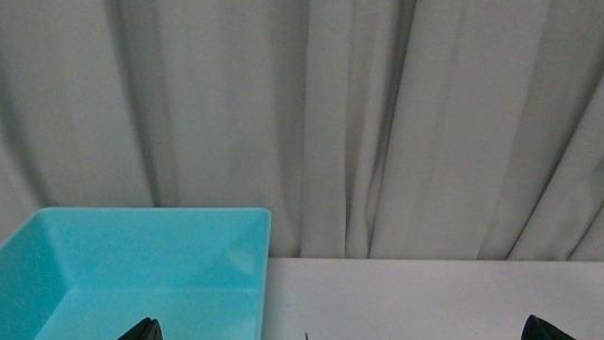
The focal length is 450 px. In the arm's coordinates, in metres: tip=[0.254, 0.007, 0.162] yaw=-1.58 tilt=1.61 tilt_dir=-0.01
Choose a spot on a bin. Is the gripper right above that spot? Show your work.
Bin: at (104, 301)
Where the gripper would land: below the image
Offset right in the image ≈ -0.212 m
Offset up in the image ≈ 0.313 m
Image right, in the arm's axes = (cos(yaw), sin(yaw)) = (cos(-1.58), sin(-1.58)) = (-0.009, -1.000)
Image up, in the arm's axes = (-sin(yaw), cos(yaw)) = (1.000, -0.009)
Move = offset right * image right + offset up * image up = -0.212 * (-0.009, -1.000) + 0.313 * (1.000, -0.009) = (0.315, 0.209) m
New position = tip + move = (0.254, 0.007) + (0.315, 0.209) = (0.569, 0.216) m
Length of the move = sqrt(0.315^2 + 0.209^2) = 0.378 m
Lined up (within 0.02 m)? 0.378 >= 0.02, so no
